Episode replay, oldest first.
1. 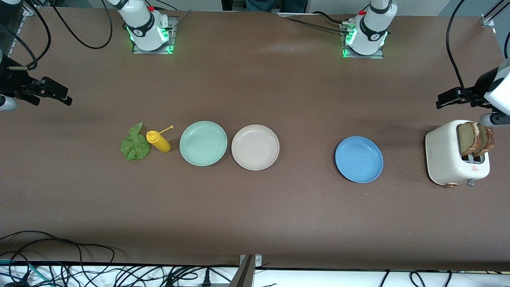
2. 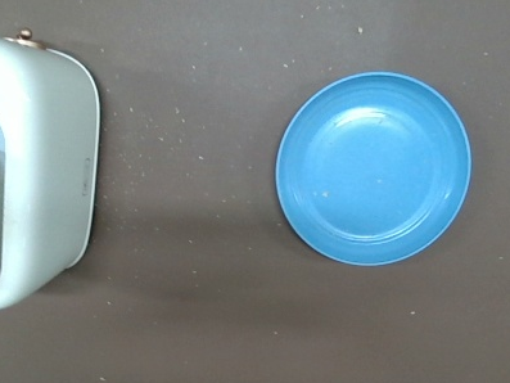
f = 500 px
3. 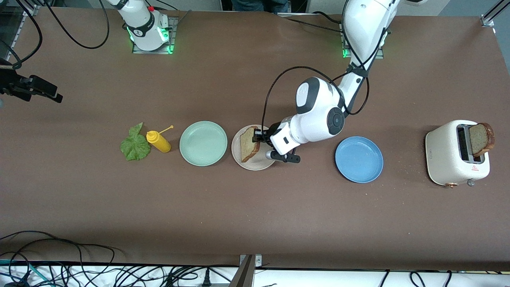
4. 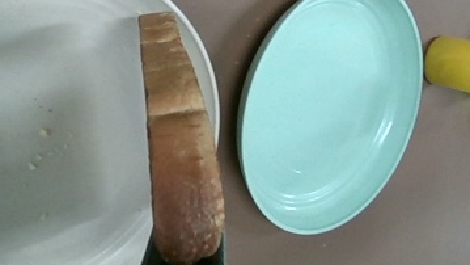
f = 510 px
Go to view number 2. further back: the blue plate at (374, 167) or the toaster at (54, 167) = the blue plate
